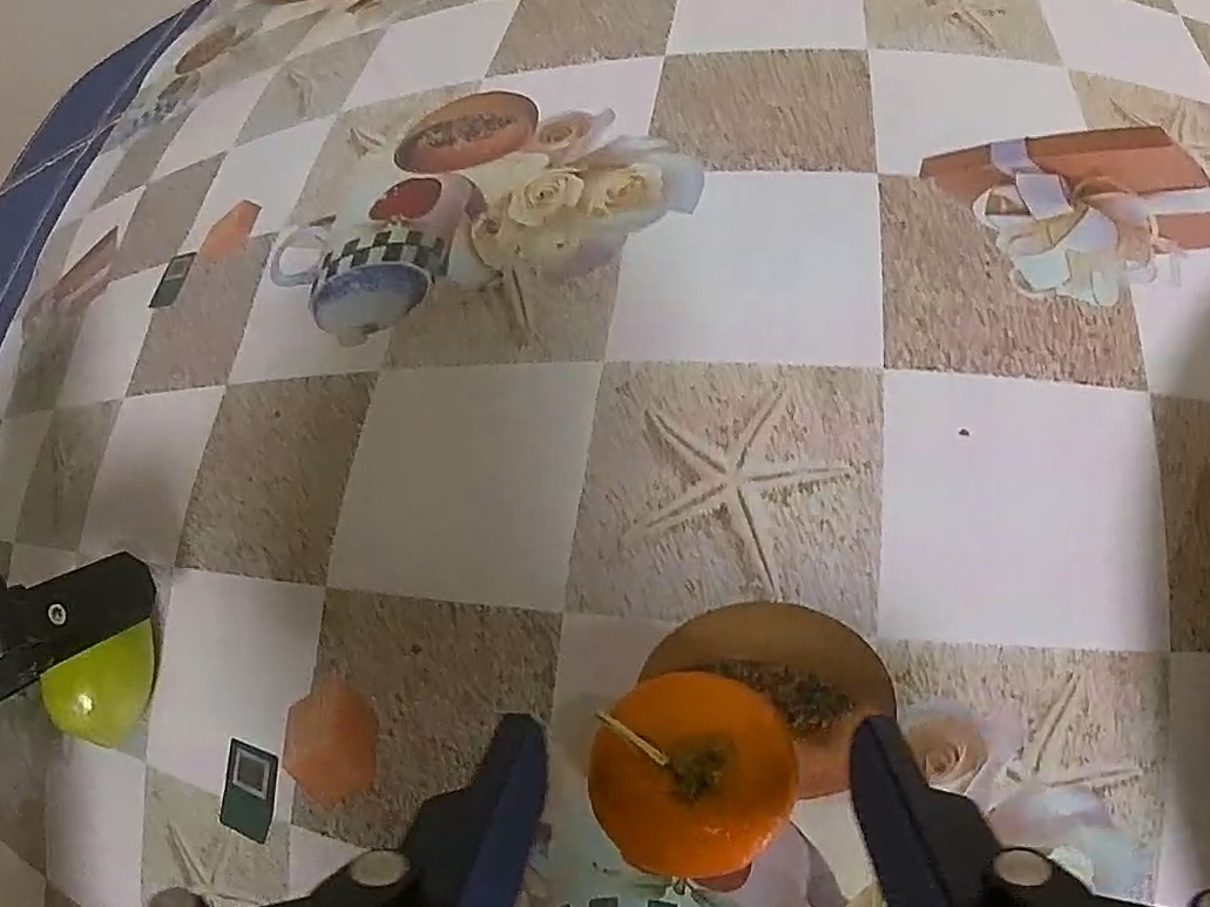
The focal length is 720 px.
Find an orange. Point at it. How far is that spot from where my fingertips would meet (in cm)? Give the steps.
Where the fingertips would meet: at (697, 746), depth ≈ 12.9 cm
Orange: at (697, 818), depth ≈ 11.0 cm
Ahead = object depth − fingertip depth = 11.0 − 12.9 = -1.9 cm
Right of the fingertips ≈ 0.0 cm
Down from the fingertips ≈ 0.7 cm
Distance = √(ahead² + right² + down²) = √((-1.9)² + 0.0² + 0.7²) = 2.0 cm
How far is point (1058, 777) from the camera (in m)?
0.13
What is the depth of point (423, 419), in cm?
17.7
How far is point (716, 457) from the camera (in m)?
0.16
